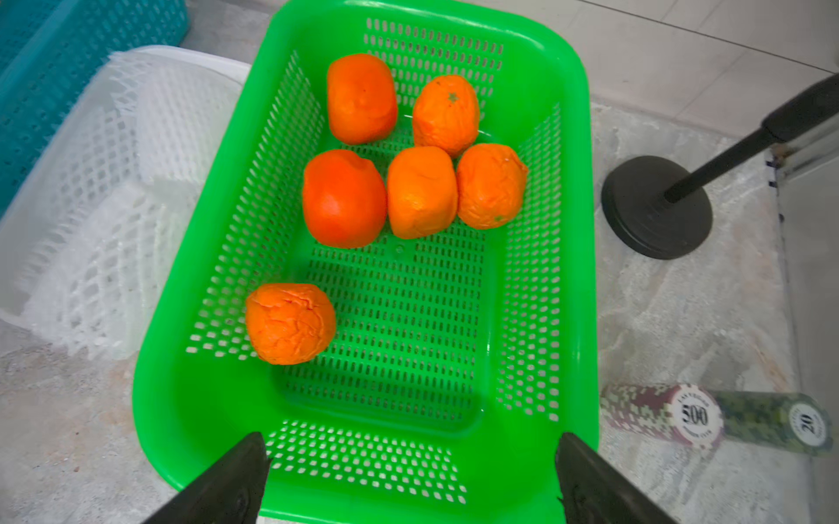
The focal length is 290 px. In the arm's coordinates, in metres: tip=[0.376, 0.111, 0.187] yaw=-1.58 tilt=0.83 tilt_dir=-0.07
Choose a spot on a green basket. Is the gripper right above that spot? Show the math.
Green basket: pixel (412, 428)
Spot straight below the gripper: (395, 415)
Gap right in the picture ≈ 0.014 m
Gap up in the picture ≈ -0.009 m
Picture right, in the arm's axes = (cos(yaw), sin(yaw)) = (cos(-1.58), sin(-1.58)) = (-0.009, -1.000)
Picture up, in the arm's axes = (-sin(yaw), cos(yaw)) = (1.000, -0.009)
Move = gap right × picture right + gap up × picture up = 0.014 × (-0.009, -1.000) + (-0.009) × (1.000, -0.009) = (-0.009, -0.014) m
Goal = tip + move = (0.376, 0.111) + (-0.009, -0.014) = (0.367, 0.097) m
Distance to move = √((-0.009)² + (-0.014)²) = 0.017 m
Lined up (within 0.02 m)? 0.017 < 0.02, so yes
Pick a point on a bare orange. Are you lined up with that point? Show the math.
Bare orange: pixel (362, 108)
Spot straight below the gripper: (395, 415)
Gap right in the picture ≈ -0.037 m
Gap up in the picture ≈ 0.245 m
Picture right, in the arm's axes = (cos(yaw), sin(yaw)) = (cos(-1.58), sin(-1.58)) = (-0.009, -1.000)
Picture up, in the arm's axes = (-sin(yaw), cos(yaw)) = (1.000, -0.009)
Move = gap right × picture right + gap up × picture up = -0.037 × (-0.009, -1.000) + 0.245 × (1.000, -0.009) = (0.245, 0.035) m
Goal = tip + move = (0.376, 0.111) + (0.245, 0.035) = (0.621, 0.146) m
Distance to move = √(0.245² + 0.035²) = 0.247 m
Lined up (within 0.02 m)? 0.247 ≥ 0.02, so no
